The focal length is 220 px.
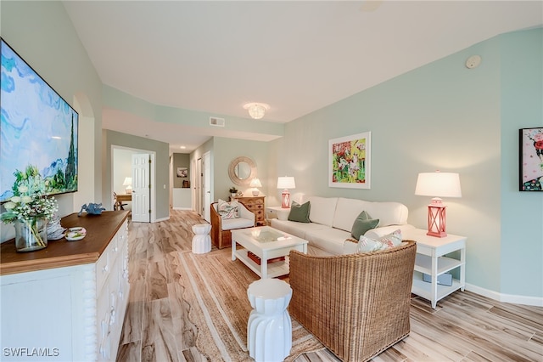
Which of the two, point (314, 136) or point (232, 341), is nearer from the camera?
point (232, 341)

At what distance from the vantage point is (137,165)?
21.3ft

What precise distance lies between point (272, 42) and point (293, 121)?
9.81 feet

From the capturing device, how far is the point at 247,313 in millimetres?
2062

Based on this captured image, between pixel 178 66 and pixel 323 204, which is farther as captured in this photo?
pixel 323 204

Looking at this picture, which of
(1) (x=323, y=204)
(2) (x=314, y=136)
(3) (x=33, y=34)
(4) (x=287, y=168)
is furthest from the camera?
(4) (x=287, y=168)

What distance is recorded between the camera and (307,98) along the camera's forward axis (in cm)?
387

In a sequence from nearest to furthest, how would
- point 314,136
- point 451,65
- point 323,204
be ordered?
point 451,65
point 323,204
point 314,136

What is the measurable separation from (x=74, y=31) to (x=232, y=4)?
5.16ft

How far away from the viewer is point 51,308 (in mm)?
925

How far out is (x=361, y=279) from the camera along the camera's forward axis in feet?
4.57

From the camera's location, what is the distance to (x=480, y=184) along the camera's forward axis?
237 centimetres

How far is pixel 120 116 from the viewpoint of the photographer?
3914mm

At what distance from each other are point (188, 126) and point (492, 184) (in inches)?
185

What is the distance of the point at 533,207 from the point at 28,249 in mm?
3850

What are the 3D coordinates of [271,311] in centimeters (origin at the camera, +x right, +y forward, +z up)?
(0, 148, -88)

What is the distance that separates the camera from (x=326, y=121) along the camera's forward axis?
4.32m

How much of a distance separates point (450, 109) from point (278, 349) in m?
3.07

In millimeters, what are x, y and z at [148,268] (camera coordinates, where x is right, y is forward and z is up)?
(-1749, 3100, -1232)

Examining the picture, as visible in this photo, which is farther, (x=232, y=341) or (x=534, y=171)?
(x=534, y=171)

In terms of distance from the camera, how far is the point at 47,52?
60.8 inches

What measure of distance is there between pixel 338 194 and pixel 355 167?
2.07ft

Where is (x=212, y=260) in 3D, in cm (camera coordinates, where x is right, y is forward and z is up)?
(-92, 341, -124)
